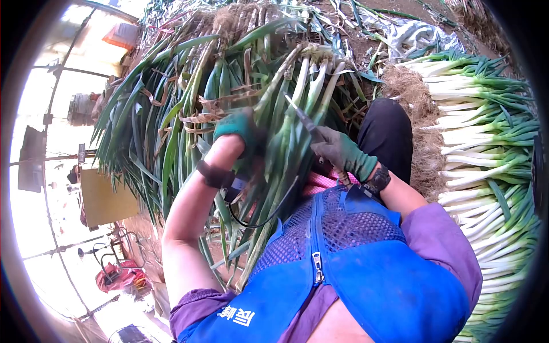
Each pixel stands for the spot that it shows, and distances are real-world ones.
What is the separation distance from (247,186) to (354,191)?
261mm

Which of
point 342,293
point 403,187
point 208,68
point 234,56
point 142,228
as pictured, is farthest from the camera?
point 142,228

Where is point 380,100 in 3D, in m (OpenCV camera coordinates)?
(0.273, -0.203, 0.381)

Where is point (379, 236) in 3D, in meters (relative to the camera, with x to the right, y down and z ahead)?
(0.142, 0.085, 0.207)

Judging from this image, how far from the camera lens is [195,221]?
280 mm

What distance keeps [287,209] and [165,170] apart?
1.257 ft

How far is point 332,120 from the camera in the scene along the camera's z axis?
594mm

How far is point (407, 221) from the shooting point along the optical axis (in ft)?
0.913

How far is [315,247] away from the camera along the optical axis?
21.7cm

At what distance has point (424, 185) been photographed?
54.9 cm

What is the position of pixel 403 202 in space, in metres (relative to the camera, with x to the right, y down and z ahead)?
(0.262, 0.055, 0.296)

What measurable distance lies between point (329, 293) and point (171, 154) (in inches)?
20.74

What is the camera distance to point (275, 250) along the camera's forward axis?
0.258 metres

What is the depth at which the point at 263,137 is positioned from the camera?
0.476 metres

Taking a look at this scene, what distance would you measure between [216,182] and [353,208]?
236 mm

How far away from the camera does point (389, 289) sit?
0.127 metres

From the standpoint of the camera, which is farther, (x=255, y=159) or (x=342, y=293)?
(x=255, y=159)

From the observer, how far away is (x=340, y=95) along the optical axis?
0.761 metres

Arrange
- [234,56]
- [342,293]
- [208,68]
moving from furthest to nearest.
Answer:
[234,56], [208,68], [342,293]

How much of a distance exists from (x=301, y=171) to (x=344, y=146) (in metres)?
0.146

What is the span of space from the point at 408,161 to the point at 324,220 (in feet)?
1.072

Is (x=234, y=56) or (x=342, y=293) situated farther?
(x=234, y=56)

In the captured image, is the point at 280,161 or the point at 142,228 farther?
the point at 142,228
